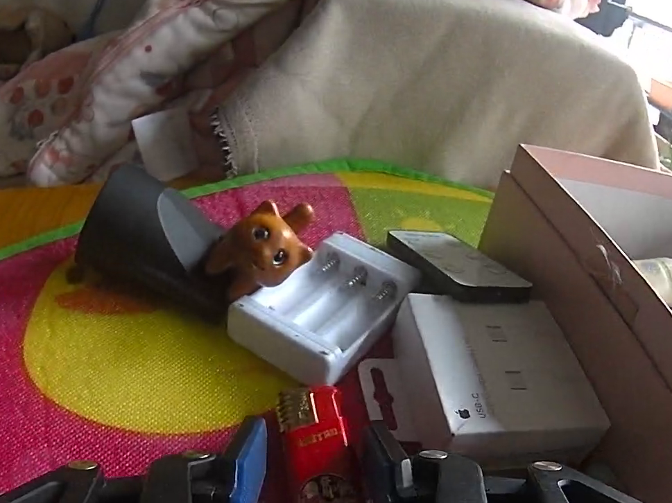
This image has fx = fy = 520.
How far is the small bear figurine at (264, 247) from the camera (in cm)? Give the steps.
Physical size ≈ 2.8 cm
Edge pixels: (242, 220), (288, 276)
Size in the image = sqrt((288 - 242)^2 + (276 - 220)^2) = 72 px
Distance from the camera = focal length * physical size / size in the image = 520 * 2.8 / 72 = 20.2 cm
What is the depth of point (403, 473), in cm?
10.0
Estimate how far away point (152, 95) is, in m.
0.346
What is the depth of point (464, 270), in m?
0.217
